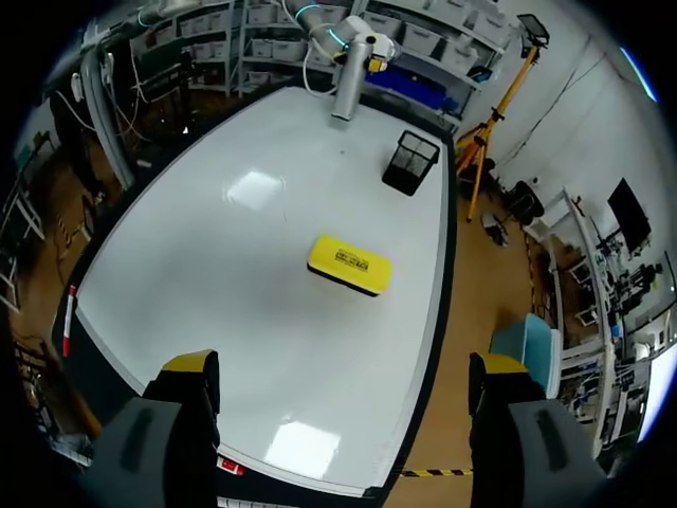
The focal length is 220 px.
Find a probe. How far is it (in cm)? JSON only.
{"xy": [348, 89], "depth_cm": 36.6}
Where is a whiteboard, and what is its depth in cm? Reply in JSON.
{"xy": [266, 191], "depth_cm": 35.4}
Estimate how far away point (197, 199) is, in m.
0.316
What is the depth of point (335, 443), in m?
0.203
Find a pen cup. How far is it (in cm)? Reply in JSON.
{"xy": [412, 161], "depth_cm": 36.4}
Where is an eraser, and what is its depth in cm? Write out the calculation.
Location: (349, 266)
Endpoints: (311, 248), (389, 281)
Span in the image = √((389 − 311)² + (281 − 248)²) = 85 px
Actual span ≈ 11.3 cm
Distance = focal length × actual span / span in the image = 220 × 11.3 / 85 = 29.2 cm
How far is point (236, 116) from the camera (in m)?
0.452
